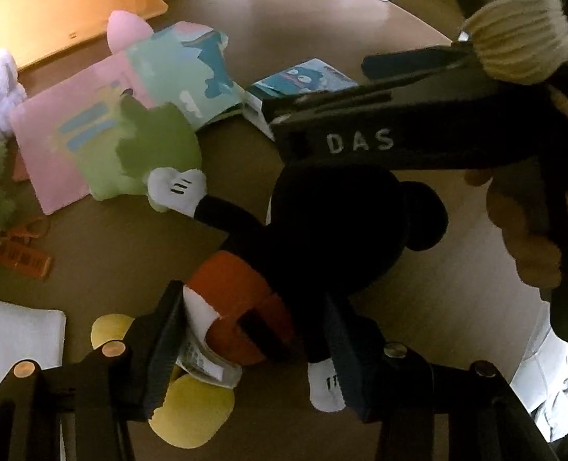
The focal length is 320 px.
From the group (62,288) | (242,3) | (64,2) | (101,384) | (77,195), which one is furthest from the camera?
(242,3)

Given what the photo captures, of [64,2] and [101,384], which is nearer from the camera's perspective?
[101,384]

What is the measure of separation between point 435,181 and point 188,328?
189 mm

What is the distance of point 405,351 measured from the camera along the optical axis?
0.08 metres

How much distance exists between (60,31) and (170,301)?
26.3cm

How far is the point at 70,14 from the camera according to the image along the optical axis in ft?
0.58

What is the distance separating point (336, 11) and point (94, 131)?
34.1cm

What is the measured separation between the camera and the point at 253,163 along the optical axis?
0.18 metres

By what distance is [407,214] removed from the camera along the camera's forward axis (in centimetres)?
12.1

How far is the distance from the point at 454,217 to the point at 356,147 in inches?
5.57

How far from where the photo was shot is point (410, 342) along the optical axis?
147 mm

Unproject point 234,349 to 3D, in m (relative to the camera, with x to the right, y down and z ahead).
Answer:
(-0.015, 0.039, 0.097)

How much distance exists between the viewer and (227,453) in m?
0.11

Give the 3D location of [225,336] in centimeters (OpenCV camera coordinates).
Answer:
(-1.8, 3.3, 9.5)

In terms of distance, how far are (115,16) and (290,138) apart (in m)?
0.19

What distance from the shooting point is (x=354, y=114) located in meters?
0.09

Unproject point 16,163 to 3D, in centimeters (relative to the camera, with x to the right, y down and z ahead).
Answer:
(-16.2, -3.8, 13.9)

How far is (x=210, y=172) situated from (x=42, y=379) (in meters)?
0.14

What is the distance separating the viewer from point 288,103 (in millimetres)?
141

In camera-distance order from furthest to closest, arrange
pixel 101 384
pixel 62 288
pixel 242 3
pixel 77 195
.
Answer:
pixel 242 3
pixel 77 195
pixel 62 288
pixel 101 384

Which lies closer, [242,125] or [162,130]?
[162,130]

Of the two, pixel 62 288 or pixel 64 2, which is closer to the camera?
pixel 62 288

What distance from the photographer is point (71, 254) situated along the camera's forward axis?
0.427 ft
